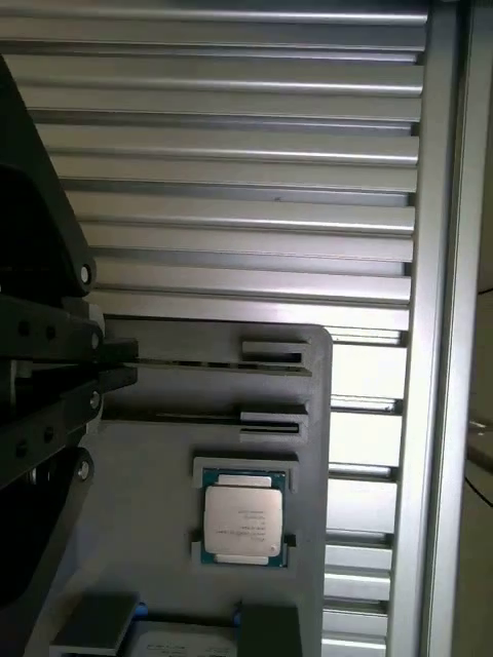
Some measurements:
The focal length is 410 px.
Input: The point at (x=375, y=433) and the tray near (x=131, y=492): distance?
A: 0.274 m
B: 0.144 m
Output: B
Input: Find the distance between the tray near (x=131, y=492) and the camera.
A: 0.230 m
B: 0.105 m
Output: A
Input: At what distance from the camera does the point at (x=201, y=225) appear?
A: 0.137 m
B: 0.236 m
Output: B
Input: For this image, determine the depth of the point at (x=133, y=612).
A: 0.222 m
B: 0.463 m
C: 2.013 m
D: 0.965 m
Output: A
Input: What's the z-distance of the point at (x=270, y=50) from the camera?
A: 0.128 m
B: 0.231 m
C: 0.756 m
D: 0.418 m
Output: B
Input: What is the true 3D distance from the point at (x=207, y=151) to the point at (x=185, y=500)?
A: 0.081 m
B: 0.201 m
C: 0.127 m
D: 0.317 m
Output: B
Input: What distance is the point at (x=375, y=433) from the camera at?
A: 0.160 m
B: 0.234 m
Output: B
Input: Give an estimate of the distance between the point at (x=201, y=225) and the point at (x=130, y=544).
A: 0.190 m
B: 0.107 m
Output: A
